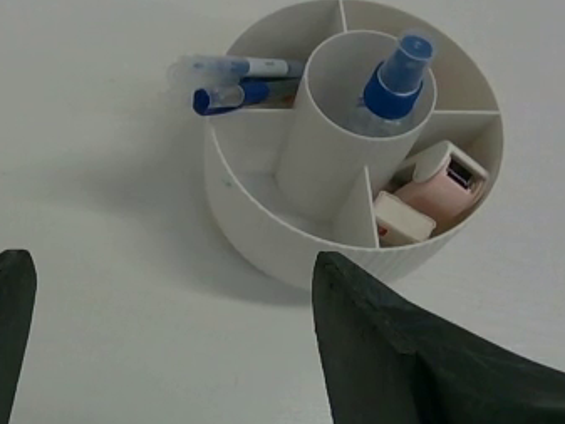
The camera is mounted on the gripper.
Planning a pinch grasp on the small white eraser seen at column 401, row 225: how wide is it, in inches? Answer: 1.1 in
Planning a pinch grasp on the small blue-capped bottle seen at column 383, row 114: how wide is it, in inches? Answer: 0.8 in
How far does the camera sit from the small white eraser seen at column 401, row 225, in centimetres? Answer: 31.0 cm
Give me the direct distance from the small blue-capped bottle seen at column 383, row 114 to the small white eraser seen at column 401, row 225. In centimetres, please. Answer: 5.5 cm
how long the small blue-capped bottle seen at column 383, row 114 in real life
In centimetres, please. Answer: 5.0 cm
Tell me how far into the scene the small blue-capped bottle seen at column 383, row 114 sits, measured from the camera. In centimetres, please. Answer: 29.3 cm
